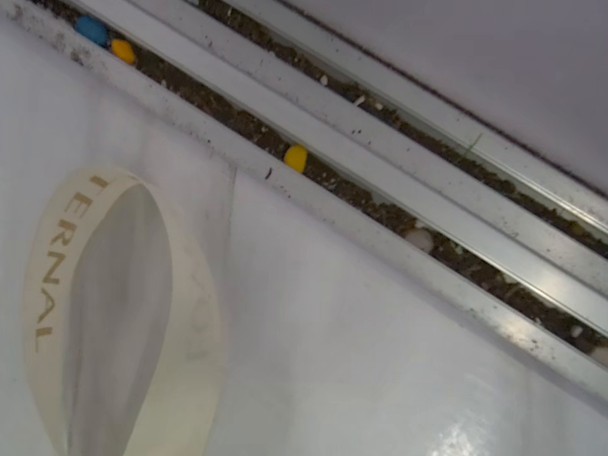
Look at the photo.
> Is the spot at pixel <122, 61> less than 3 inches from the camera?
no
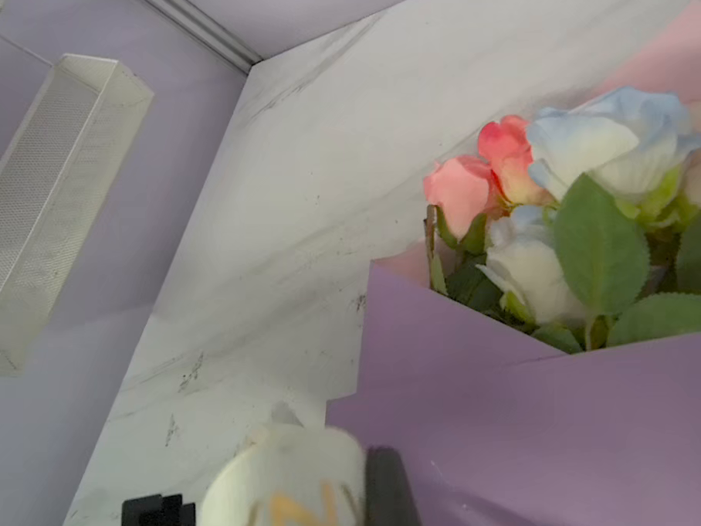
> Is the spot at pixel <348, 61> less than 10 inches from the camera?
no
